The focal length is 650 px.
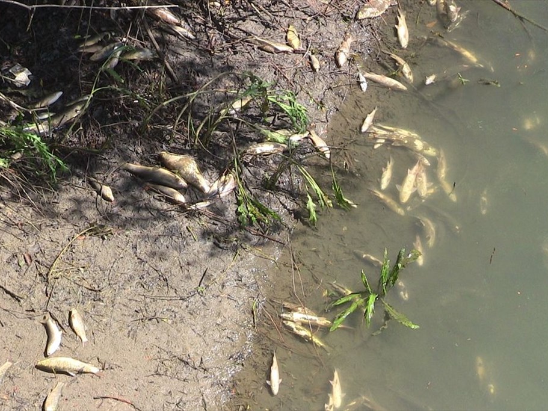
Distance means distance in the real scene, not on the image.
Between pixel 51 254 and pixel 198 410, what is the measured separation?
118 cm

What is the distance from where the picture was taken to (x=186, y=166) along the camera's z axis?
384 cm

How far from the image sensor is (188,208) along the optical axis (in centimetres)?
384

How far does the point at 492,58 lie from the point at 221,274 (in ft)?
8.36

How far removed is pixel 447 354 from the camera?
370 cm

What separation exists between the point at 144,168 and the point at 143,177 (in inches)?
2.2

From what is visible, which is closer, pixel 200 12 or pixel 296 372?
pixel 296 372

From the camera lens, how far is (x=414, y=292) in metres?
3.84

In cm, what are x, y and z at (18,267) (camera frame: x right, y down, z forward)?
(-141, 34, 354)

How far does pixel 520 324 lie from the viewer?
3821 millimetres

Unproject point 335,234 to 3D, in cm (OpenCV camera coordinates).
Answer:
(38, 18, 398)

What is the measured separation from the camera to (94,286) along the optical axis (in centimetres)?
358

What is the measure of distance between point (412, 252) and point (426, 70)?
150 cm

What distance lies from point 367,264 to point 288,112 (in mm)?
1033

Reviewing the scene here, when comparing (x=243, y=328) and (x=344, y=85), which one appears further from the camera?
(x=344, y=85)

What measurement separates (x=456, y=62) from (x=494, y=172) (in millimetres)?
922

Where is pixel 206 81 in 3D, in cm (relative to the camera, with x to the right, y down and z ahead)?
(-44, -80, 415)

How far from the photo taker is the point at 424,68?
15.2ft

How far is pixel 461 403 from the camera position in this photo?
3597 millimetres

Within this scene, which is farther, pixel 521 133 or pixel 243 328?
pixel 521 133

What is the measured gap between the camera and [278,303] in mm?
3756
